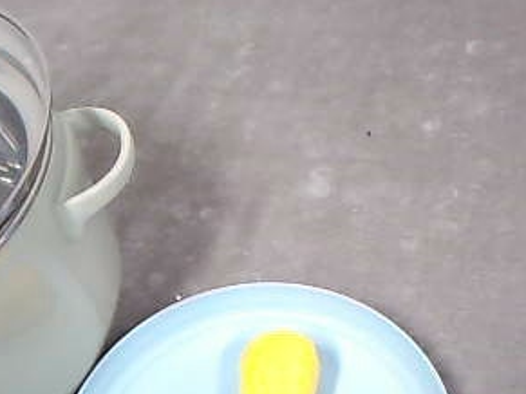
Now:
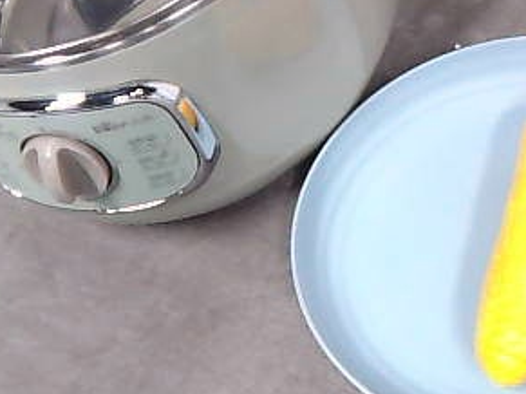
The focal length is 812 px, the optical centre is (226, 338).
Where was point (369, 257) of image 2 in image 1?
out of view
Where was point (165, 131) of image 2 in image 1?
out of view
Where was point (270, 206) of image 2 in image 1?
out of view
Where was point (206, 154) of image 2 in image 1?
out of view
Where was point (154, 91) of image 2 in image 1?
out of view
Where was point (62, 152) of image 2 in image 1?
out of view
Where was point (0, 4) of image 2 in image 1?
out of view
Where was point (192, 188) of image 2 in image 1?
out of view
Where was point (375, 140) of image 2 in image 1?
[120, 385]
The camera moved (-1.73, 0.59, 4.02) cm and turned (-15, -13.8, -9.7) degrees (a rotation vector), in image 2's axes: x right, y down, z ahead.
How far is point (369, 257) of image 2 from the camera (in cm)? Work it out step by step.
In image 1: out of view, so can't triangulate
Depth ≈ 38.6 cm
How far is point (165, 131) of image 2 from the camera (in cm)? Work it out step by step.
In image 1: out of view, so can't triangulate
Depth ≈ 33.9 cm
